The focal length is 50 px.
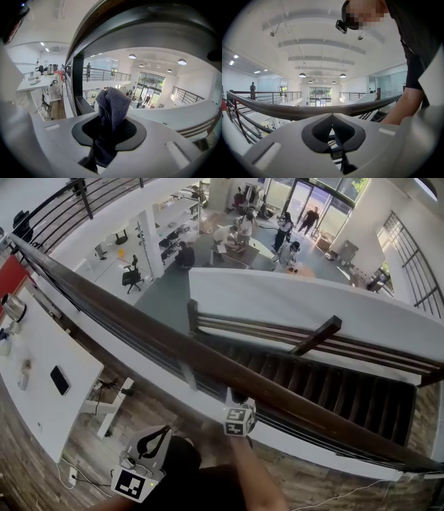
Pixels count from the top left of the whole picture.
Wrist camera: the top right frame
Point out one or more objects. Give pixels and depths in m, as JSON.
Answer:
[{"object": "handrail", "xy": [291, 111], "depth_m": 0.224}]

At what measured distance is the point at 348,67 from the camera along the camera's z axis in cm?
471.1

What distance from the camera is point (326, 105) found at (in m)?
7.590

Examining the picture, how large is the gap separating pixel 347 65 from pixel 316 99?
591.2 centimetres

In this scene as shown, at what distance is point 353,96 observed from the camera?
4.612 metres

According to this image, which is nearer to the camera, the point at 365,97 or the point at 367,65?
the point at 365,97

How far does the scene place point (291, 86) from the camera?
14.327 feet

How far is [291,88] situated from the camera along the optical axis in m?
4.437

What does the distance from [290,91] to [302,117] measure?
564.2 cm

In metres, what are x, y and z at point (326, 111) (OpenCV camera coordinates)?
(-0.033, 0.118, 0.260)

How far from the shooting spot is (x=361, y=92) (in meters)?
3.785

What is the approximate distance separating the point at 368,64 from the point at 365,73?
56.8 centimetres

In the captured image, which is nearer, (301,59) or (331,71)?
(301,59)

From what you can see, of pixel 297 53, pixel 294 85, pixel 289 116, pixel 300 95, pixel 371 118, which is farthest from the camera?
pixel 300 95

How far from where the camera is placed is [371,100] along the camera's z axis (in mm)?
2171

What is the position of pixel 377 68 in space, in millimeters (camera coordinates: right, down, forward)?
(2410, -1099, 2203)

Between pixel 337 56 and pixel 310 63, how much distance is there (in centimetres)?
243.2

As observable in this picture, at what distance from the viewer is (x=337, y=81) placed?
7.629 m
